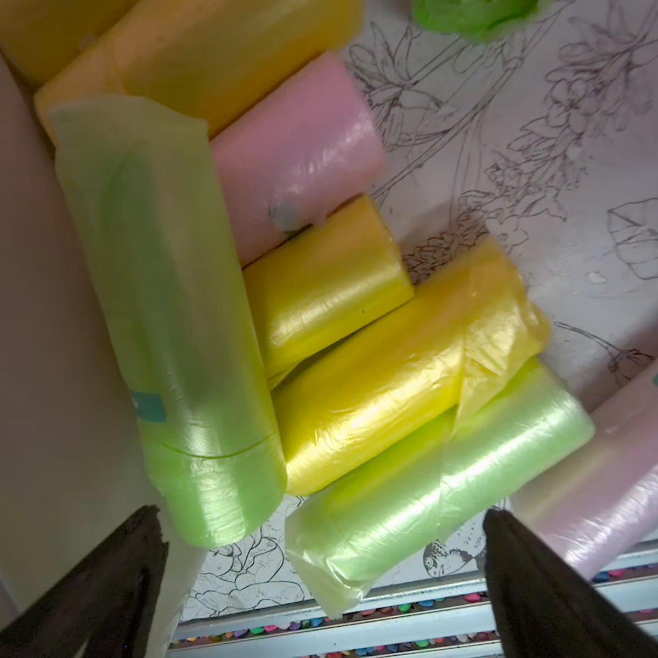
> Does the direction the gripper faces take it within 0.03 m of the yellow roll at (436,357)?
no
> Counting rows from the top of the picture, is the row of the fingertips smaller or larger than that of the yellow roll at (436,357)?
larger
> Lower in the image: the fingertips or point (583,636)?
point (583,636)
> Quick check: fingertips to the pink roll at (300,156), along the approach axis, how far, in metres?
0.092 m
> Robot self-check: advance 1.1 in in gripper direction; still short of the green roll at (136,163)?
yes
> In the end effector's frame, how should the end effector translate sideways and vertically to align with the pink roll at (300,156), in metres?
0.010 m to the left, 0.077 m up
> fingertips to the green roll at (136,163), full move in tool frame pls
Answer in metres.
0.055 m to the left, 0.078 m up, 0.052 m forward
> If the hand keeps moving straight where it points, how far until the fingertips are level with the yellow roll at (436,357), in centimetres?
6.6 cm
